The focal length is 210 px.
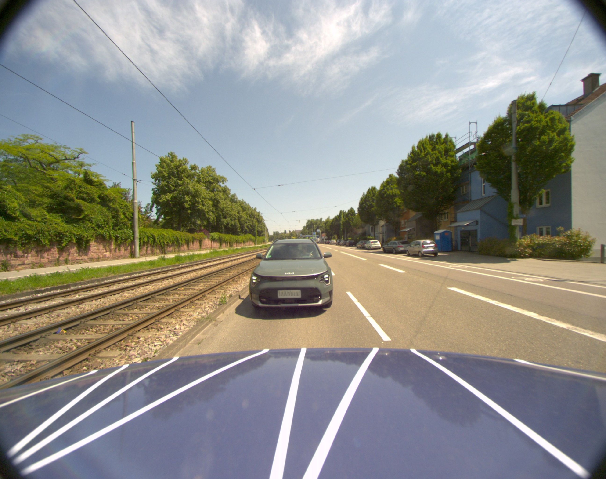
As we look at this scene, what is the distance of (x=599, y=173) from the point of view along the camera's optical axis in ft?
46.9

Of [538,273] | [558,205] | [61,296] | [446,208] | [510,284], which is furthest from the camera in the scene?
[446,208]

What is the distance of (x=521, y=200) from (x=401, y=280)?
14.4 meters

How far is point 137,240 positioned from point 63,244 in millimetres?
5374

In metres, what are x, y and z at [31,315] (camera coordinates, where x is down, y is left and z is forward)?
(1.86, 6.87, 5.37)

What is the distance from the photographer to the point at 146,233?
64.4 feet

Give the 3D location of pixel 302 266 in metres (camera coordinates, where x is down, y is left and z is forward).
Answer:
(0.58, 0.04, 4.99)

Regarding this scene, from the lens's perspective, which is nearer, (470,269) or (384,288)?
(384,288)

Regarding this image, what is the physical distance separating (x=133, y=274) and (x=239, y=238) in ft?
136

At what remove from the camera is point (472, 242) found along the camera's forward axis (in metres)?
21.3

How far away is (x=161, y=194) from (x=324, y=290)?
3781 centimetres

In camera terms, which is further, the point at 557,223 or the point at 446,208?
the point at 446,208

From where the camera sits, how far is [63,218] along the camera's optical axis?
13452 mm

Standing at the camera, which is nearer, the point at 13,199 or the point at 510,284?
the point at 510,284

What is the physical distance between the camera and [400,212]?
34744 millimetres

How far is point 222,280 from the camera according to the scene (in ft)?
32.2

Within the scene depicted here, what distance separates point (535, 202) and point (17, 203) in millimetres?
33526

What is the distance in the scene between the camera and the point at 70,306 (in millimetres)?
5540

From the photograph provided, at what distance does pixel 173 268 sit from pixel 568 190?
2673 centimetres

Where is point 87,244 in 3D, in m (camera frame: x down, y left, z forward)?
(0.15, 14.59, 14.33)

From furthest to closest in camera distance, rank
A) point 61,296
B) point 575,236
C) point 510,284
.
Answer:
1. point 575,236
2. point 510,284
3. point 61,296

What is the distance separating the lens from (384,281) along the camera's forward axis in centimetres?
795

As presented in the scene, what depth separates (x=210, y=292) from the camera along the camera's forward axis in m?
6.84
